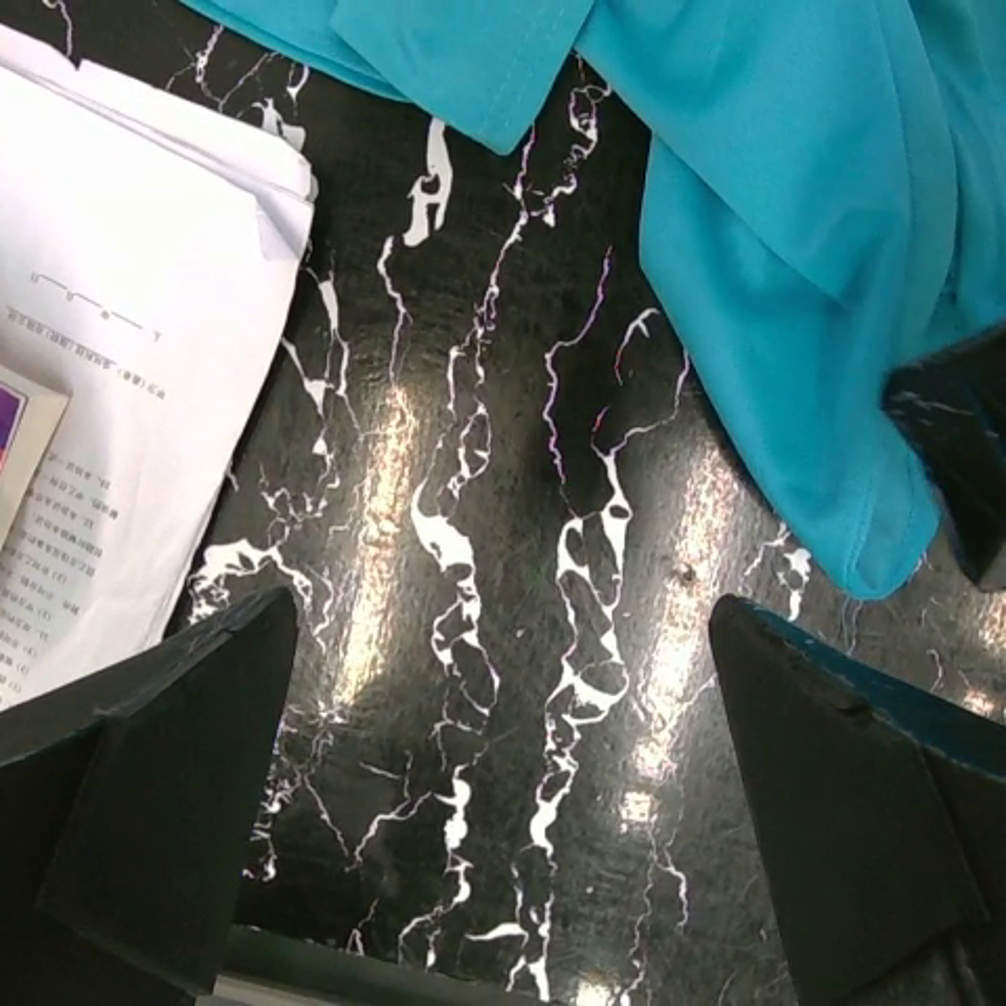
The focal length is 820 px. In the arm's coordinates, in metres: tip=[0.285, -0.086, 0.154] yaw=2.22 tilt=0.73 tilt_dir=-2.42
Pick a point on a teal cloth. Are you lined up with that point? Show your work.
Teal cloth: pixel (877, 172)
Going straight down, the gripper lands at: (534, 509)
Gap right in the picture ≈ 0.096 m
Gap up in the picture ≈ 0.104 m
Picture right, in the arm's axes = (cos(yaw), sin(yaw)) = (cos(2.22), sin(2.22)) = (-0.605, 0.797)
Picture up, in the arm's axes = (-sin(yaw), cos(yaw)) = (-0.797, -0.605)
Move = gap right × picture right + gap up × picture up = 0.096 × (-0.605, 0.797) + 0.104 × (-0.797, -0.605) = (-0.141, 0.014) m
Target = tip + move = (0.285, -0.086) + (-0.141, 0.014) = (0.144, -0.072) m
Distance to move = √((-0.141)² + 0.014²) = 0.142 m
Lined up (within 0.02 m)? 0.142 ≥ 0.02, so no
